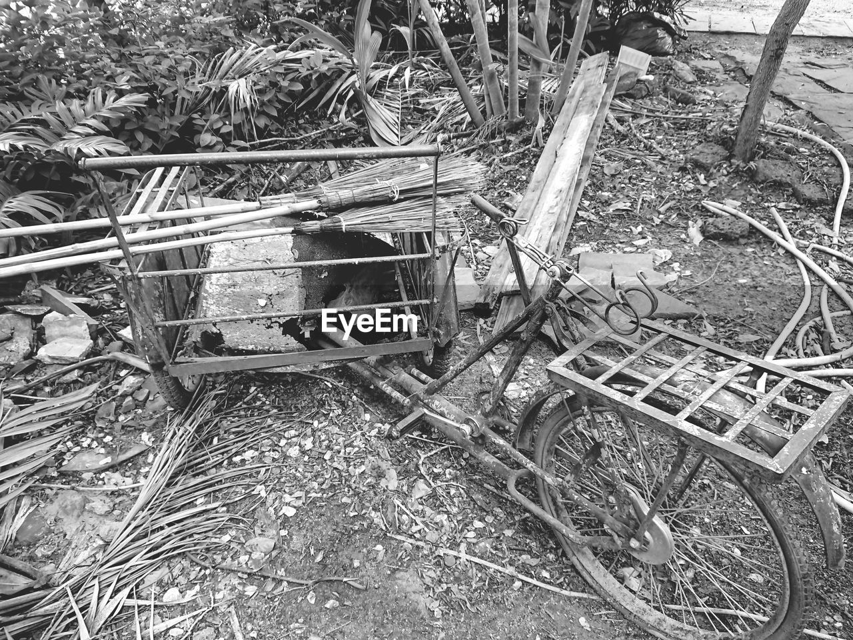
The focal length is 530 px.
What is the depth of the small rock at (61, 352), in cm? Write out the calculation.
Edges: (38, 350), (90, 351)
Real span ≈ 32.4 cm
Span in pixels = √((90 - 38)² + (351 - 350)²) = 52 px
Depth = focal length × real span / span in pixels = 530 × 32.4 / 52 = 330.2 cm
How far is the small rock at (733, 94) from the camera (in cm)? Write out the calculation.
Edges: (713, 90), (748, 90)
Real span ≈ 36.4 cm
Span in pixels = 748 - 713 = 35 px
Depth = focal length × real span / span in pixels = 530 × 36.4 / 35 = 551.2 cm
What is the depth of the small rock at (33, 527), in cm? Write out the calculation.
Edges: (43, 513), (16, 545)
Real span ≈ 20.1 cm
Span in pixels = √((43 - 16)² + (545 - 513)²) = 42 px
Depth = focal length × real span / span in pixels = 530 × 20.1 / 42 = 253.6 cm
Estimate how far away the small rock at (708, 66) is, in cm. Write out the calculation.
Edges: (689, 63), (722, 66)
Real span ≈ 39.5 cm
Span in pixels = √((722 - 689)² + (66 - 63)²) = 33 px
Depth = focal length × real span / span in pixels = 530 × 39.5 / 33 = 634.4 cm
